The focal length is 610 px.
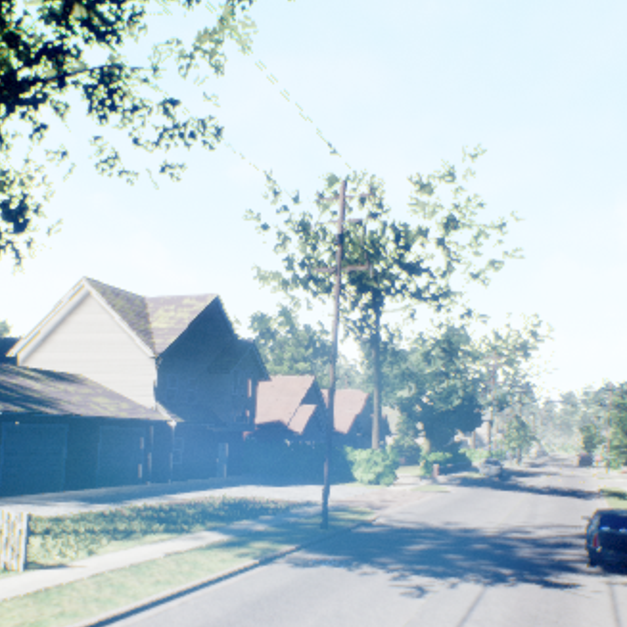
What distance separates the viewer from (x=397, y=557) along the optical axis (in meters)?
16.7

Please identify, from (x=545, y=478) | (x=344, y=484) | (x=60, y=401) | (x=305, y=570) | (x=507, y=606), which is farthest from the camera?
(x=545, y=478)

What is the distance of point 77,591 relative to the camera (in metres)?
11.0

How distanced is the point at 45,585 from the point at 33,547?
13.8ft

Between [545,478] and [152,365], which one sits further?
[545,478]

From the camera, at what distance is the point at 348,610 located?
37.0 feet

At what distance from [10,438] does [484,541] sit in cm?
1864

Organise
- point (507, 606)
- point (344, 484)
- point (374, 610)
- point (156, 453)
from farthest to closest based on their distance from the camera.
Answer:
point (344, 484) > point (156, 453) > point (507, 606) > point (374, 610)

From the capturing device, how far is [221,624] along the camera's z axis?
10016 millimetres

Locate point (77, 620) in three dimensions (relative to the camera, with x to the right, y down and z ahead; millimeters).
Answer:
(-3917, 5098, 9399)

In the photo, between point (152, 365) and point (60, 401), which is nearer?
point (60, 401)

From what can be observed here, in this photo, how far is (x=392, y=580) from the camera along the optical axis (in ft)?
45.8

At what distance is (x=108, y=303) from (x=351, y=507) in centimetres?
1766

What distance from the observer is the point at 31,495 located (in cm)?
2434

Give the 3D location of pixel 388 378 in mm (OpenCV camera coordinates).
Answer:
(7506, 7013, 62378)

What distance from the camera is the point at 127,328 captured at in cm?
3332

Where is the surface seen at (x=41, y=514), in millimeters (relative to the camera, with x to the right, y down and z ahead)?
(-9331, 6935, 19860)

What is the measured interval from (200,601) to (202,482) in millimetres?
23786

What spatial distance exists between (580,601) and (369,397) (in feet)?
172

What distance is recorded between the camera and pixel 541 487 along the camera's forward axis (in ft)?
150

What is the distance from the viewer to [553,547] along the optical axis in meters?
20.0

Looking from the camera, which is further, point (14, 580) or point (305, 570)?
point (305, 570)

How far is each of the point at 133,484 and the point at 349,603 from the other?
21479 millimetres
